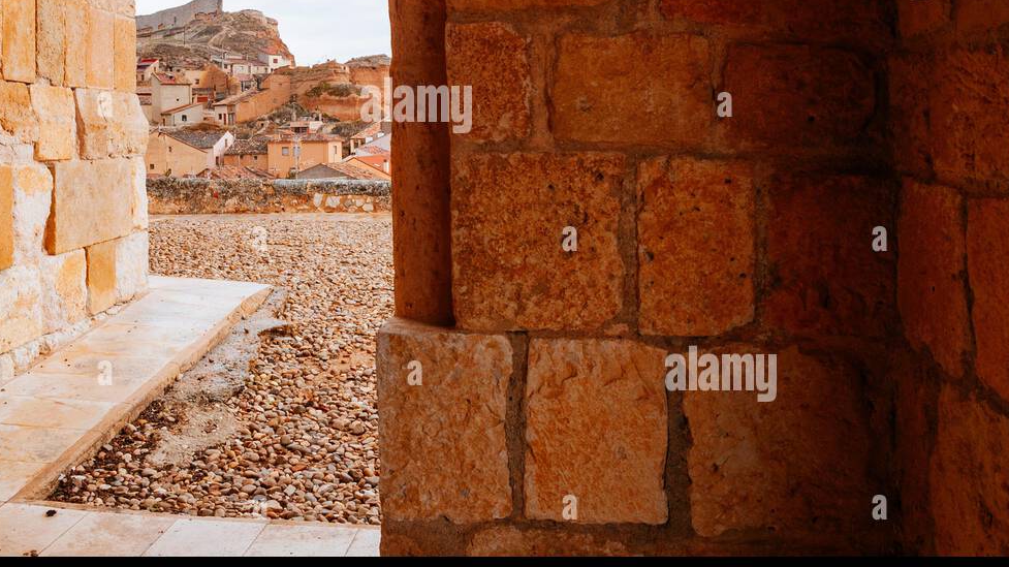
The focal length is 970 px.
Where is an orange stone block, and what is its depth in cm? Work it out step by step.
Pixel: (595, 431)
Opposite edges: (591, 340), (599, 521)
Size in the image = sqrt((599 - 591)**2 + (521 - 340)**2) = 181 px
True size ~ 36.9 cm
Distance = focal length * true size / size in the image = 970 * 36.9 / 181 = 197.8 cm
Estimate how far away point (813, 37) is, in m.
1.996
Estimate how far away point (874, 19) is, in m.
1.989
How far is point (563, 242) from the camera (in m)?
1.984
